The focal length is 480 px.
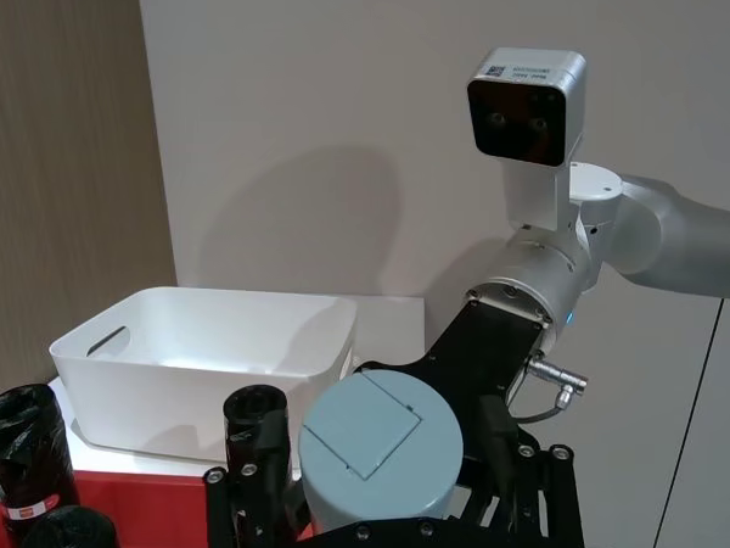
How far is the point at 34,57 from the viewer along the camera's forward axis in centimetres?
58.2

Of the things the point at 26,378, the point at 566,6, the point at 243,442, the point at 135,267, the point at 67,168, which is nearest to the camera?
the point at 243,442

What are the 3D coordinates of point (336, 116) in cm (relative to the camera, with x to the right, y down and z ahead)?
(-4.9, -27.2, 82.1)

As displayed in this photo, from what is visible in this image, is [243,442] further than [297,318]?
No

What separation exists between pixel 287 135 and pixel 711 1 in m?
0.691

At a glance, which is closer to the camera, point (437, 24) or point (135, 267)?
point (437, 24)

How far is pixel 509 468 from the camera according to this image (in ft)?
0.502

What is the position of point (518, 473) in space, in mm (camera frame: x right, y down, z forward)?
(48, 62, 150)

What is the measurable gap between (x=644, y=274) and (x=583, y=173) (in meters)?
0.096

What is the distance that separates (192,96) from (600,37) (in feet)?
2.246

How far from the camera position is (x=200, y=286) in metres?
0.955

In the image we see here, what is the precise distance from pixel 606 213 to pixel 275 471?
0.264m

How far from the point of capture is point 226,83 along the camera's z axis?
82.2 centimetres

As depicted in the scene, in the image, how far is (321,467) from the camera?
0.150 m

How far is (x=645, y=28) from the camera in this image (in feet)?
2.391

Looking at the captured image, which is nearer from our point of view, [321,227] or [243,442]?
[243,442]

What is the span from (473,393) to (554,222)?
10.3 cm

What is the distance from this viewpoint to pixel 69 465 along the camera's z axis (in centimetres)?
34.5

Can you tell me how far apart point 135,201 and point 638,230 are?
0.758 metres

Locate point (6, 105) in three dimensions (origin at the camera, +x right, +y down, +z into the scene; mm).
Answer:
(-417, -196, 547)

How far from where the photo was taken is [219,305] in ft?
2.108

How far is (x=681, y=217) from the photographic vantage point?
33.7cm

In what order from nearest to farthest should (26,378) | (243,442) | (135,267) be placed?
(243,442)
(26,378)
(135,267)
